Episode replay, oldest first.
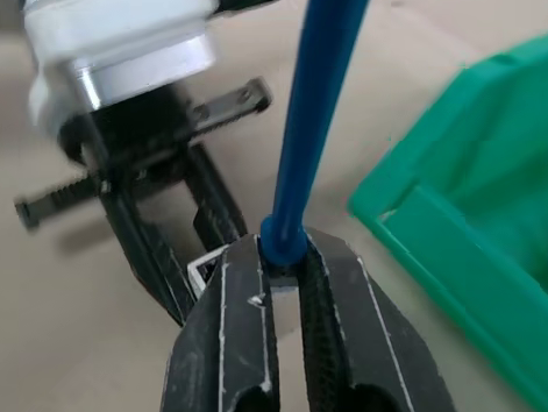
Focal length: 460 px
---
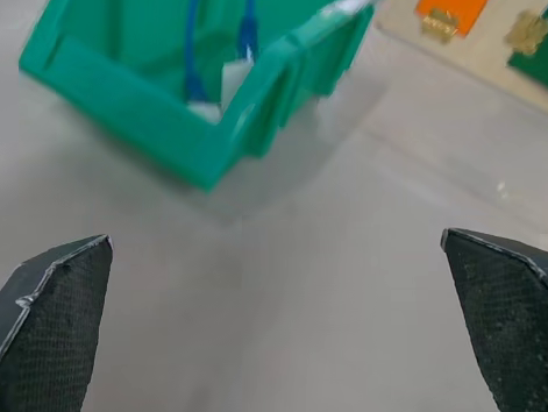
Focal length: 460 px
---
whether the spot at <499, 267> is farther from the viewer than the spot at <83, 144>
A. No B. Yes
A
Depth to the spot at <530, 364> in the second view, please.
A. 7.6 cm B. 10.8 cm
A
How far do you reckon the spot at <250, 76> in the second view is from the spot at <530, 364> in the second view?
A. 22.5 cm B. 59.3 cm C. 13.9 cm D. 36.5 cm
C
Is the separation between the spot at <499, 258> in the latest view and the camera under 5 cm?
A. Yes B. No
B
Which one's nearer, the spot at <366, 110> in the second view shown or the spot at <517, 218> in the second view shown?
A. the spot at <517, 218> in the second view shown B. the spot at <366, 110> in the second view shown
A
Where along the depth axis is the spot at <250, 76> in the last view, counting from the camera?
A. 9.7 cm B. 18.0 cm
B
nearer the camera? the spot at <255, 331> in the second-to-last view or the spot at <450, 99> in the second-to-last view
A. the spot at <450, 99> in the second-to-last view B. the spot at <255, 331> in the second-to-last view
B
